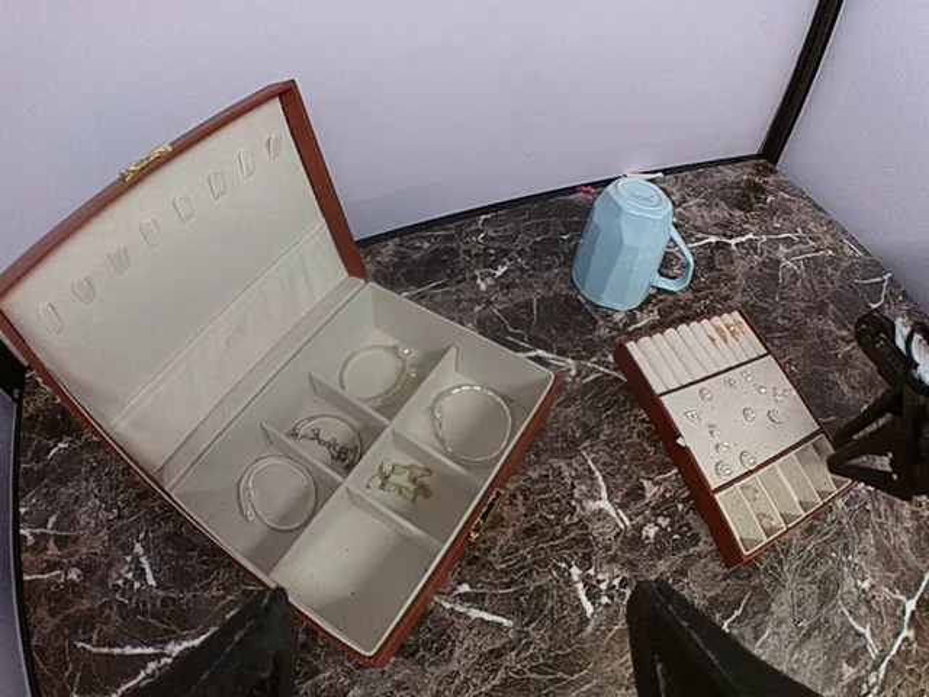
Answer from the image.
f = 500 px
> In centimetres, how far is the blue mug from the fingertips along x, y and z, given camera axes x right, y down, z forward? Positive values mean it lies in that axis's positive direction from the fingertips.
(15.0, -15.6, 30.8)
